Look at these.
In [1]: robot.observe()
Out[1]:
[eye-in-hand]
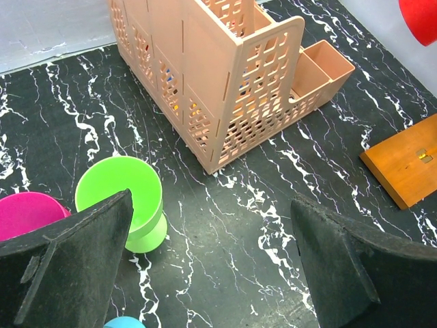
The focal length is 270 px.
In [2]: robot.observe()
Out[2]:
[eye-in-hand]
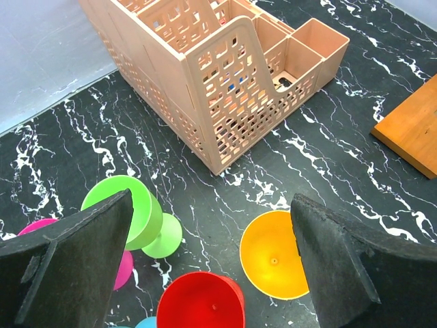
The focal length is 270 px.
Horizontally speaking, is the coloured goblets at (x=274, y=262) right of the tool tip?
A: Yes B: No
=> A: Yes
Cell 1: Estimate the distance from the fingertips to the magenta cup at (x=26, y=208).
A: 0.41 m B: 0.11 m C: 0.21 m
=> C: 0.21 m
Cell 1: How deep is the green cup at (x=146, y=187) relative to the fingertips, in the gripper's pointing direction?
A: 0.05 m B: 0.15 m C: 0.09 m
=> C: 0.09 m
